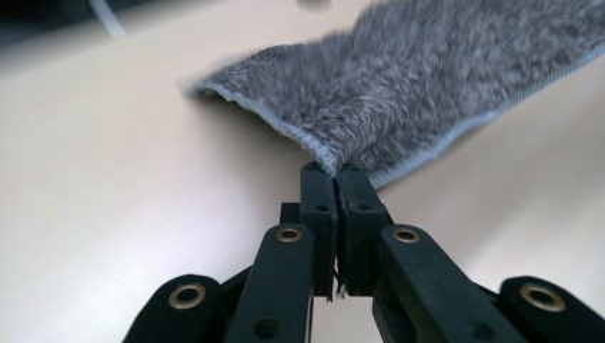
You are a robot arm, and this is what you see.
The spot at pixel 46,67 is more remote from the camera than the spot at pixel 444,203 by 8.9 cm.
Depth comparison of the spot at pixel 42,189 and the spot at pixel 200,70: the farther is the spot at pixel 200,70.
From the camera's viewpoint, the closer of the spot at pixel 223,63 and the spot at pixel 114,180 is the spot at pixel 114,180.
